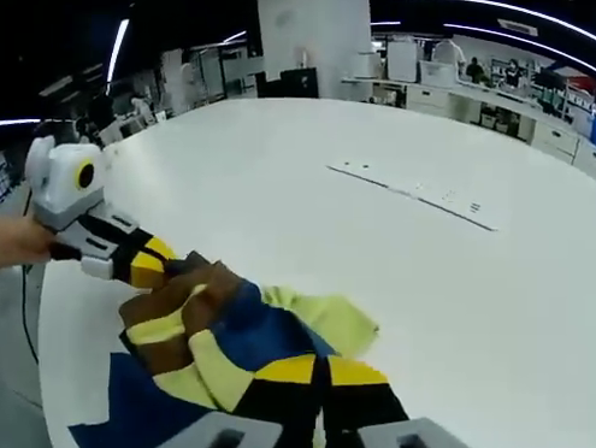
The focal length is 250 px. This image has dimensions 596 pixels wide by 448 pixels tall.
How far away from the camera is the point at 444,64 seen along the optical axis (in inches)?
59.33

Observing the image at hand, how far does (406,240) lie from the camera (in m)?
0.271

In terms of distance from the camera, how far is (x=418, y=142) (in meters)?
0.533

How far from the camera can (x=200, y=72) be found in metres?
4.761

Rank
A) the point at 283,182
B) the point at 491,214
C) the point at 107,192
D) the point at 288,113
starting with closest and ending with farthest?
the point at 491,214
the point at 283,182
the point at 107,192
the point at 288,113

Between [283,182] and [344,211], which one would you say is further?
[283,182]

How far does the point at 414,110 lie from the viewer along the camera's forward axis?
1.834m

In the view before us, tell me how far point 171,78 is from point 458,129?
19.311 ft

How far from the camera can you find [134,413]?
106 millimetres

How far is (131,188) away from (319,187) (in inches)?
18.04

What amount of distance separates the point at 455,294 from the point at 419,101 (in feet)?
6.867

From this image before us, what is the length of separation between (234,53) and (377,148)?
5.964 metres

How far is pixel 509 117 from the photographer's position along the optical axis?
2740 mm

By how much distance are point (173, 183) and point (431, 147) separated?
0.570 metres

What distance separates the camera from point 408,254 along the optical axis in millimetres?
253

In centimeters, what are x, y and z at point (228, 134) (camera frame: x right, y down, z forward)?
(-22.4, -28.6, 75.4)

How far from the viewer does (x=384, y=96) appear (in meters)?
2.824

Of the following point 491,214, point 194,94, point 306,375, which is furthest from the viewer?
point 194,94

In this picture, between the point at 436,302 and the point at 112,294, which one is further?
the point at 112,294

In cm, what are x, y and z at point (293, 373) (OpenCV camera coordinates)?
(-0.3, 5.7, 8.6)

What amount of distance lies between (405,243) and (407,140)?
383 mm

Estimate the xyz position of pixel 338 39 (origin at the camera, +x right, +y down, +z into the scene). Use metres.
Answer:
(0.394, -1.987, 2.171)

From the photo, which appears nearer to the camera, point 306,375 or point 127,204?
point 306,375
